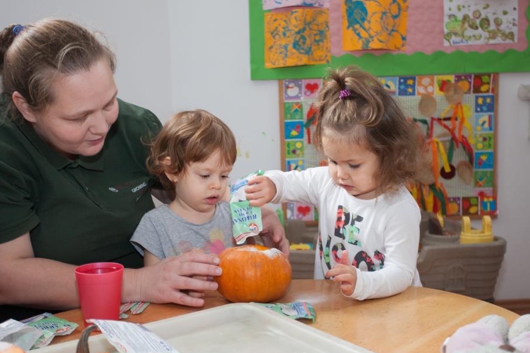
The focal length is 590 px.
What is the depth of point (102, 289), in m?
1.094
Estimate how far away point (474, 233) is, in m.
2.734
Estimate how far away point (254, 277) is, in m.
1.235
